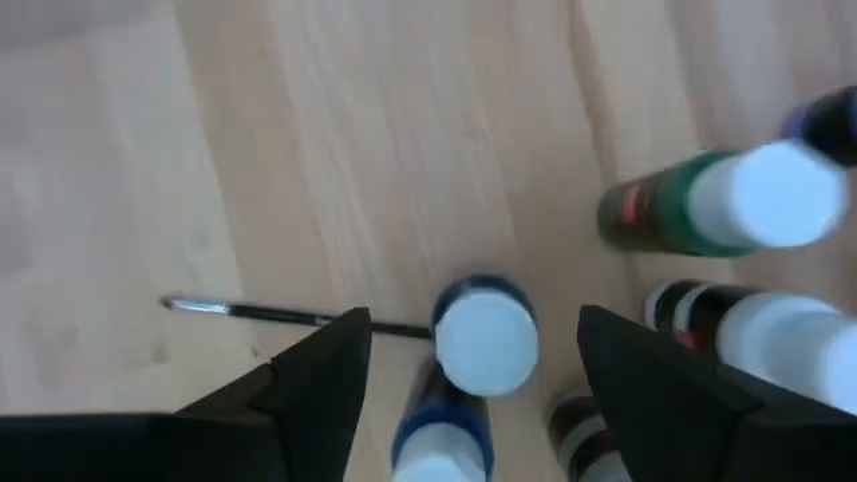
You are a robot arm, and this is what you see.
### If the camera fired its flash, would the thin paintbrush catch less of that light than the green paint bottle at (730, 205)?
Yes.

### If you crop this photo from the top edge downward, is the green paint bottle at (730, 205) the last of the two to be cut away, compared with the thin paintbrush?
No.

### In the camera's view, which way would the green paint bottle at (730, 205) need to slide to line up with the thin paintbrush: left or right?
Left.

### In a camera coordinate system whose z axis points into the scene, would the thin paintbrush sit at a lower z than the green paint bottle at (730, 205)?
No.

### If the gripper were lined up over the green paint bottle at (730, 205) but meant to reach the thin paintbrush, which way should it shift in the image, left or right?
Left.

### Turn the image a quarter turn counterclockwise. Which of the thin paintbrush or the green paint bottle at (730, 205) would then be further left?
The green paint bottle.

